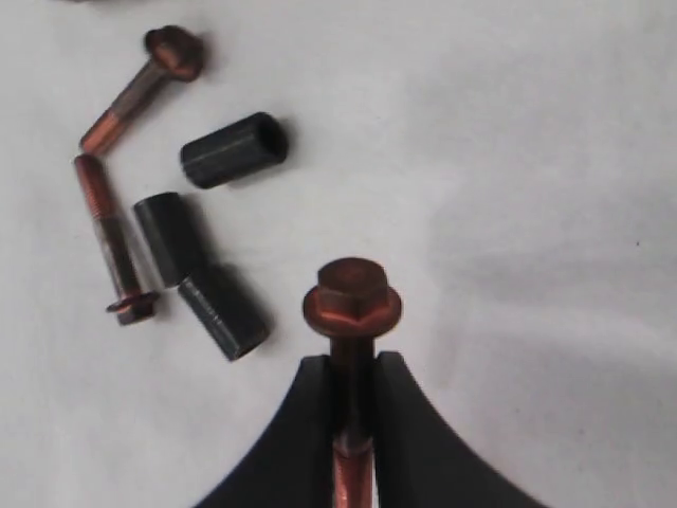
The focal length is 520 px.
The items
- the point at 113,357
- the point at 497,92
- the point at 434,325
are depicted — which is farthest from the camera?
the point at 113,357

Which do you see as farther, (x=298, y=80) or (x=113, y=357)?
(x=113, y=357)

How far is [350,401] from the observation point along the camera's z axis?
3.95 inches

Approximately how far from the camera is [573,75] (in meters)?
0.12

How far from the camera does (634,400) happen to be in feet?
0.44

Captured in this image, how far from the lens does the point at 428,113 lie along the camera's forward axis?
0.14 metres

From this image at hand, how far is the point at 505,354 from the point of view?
147 millimetres

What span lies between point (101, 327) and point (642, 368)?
0.20m

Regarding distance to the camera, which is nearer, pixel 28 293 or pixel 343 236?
pixel 343 236

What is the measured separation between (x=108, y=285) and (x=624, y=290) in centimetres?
18.8

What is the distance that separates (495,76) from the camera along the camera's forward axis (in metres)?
0.13

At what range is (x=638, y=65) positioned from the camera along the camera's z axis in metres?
0.12

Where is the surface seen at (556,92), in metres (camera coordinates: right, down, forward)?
(0.050, -0.033, 0.125)

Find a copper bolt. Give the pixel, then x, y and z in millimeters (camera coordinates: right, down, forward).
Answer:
(350, 303), at (1, 12, 89)

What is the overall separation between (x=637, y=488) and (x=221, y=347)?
128 mm

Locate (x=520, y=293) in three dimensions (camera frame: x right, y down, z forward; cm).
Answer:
(4.7, 1.7, 14.1)

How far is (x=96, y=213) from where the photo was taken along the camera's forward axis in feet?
0.66

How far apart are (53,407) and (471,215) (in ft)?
0.73
